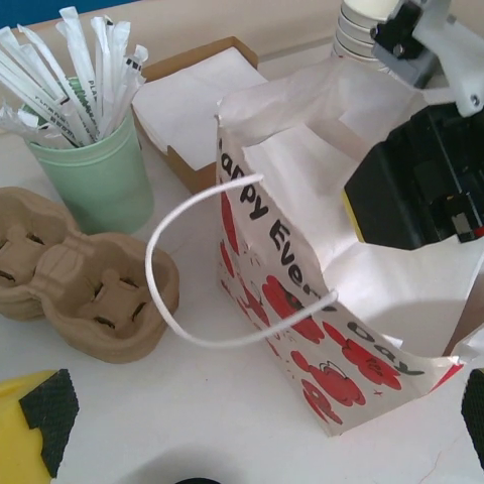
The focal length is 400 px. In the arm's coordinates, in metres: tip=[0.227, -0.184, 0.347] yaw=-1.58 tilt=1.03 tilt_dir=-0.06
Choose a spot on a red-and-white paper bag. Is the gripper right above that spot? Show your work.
Red-and-white paper bag: at (341, 334)
Spot straight below the gripper: (237, 471)
Offset right in the picture ≈ 0.054 m
Offset up in the picture ≈ 0.060 m
Picture right, in the arm's axes = (cos(yaw), sin(yaw)) = (cos(-1.58), sin(-1.58)) = (-0.009, -1.000)
Picture up, in the arm's axes = (-sin(yaw), cos(yaw)) = (1.000, -0.009)
Move = offset right × picture right + offset up × picture up = 0.054 × (-0.009, -1.000) + 0.060 × (1.000, -0.009) = (0.060, -0.055) m
New position = tip + move = (0.227, -0.184) + (0.060, -0.055) = (0.287, -0.239) m
Distance to move = √(0.060² + (-0.055)²) = 0.081 m
Lined up (within 0.02 m)? 0.081 ≥ 0.02, so no
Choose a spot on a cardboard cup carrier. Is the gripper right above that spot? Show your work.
Cardboard cup carrier: at (59, 277)
Spot straight below the gripper: (237, 471)
Offset right in the picture ≈ -0.165 m
Offset up in the picture ≈ 0.144 m
Picture right, in the arm's axes = (cos(yaw), sin(yaw)) = (cos(-1.58), sin(-1.58)) = (-0.009, -1.000)
Picture up, in the arm's axes = (-sin(yaw), cos(yaw)) = (1.000, -0.009)
Move = offset right × picture right + offset up × picture up = -0.165 × (-0.009, -1.000) + 0.144 × (1.000, -0.009) = (0.145, 0.164) m
New position = tip + move = (0.227, -0.184) + (0.145, 0.164) = (0.372, -0.020) m
Distance to move = √(0.145² + 0.164²) = 0.219 m
Lined up (within 0.02 m)? 0.219 ≥ 0.02, so no
